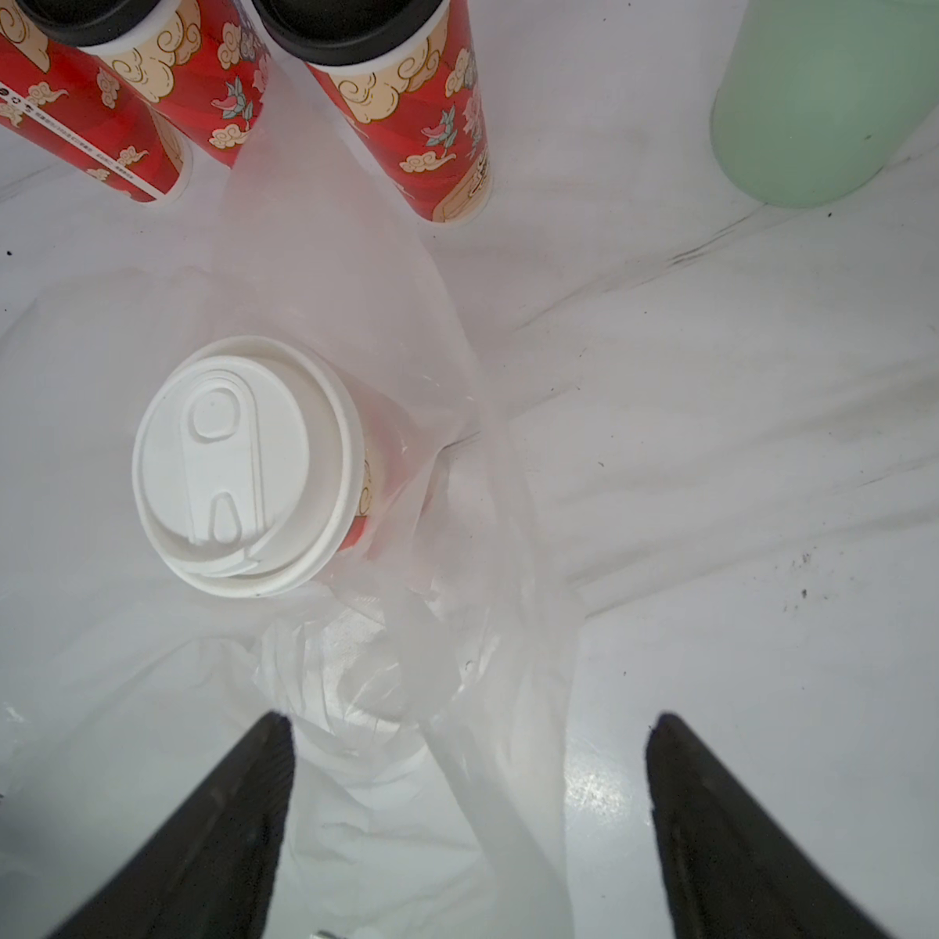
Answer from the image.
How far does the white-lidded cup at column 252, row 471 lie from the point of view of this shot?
It's roughly 7.0 inches from the lens.
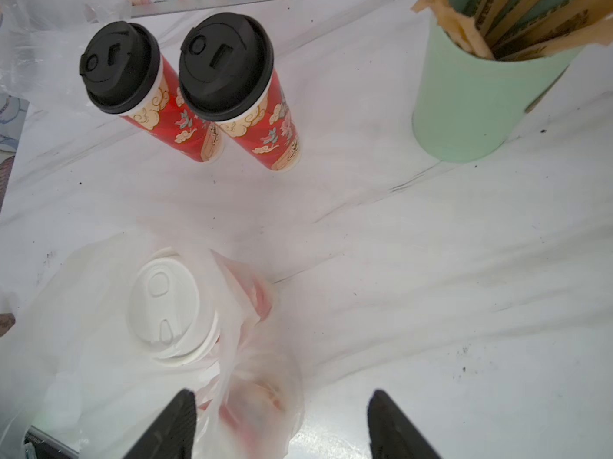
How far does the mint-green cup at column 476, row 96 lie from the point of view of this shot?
It's roughly 9.4 inches from the lens.
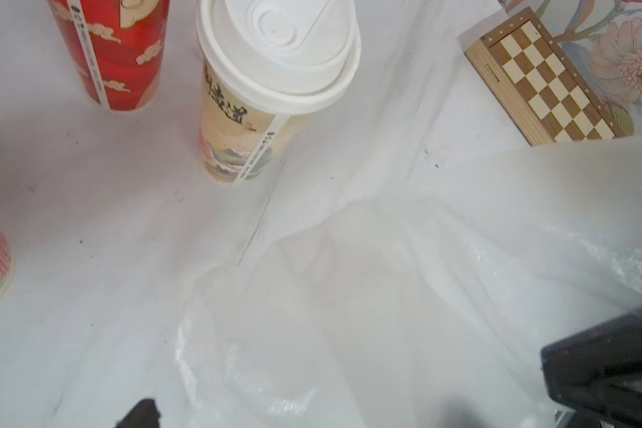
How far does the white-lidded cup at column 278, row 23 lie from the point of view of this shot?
It's roughly 7.5 inches from the lens.
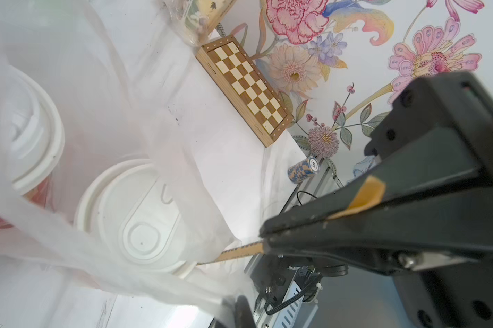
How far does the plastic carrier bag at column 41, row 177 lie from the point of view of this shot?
It's roughly 4.6 inches from the lens.
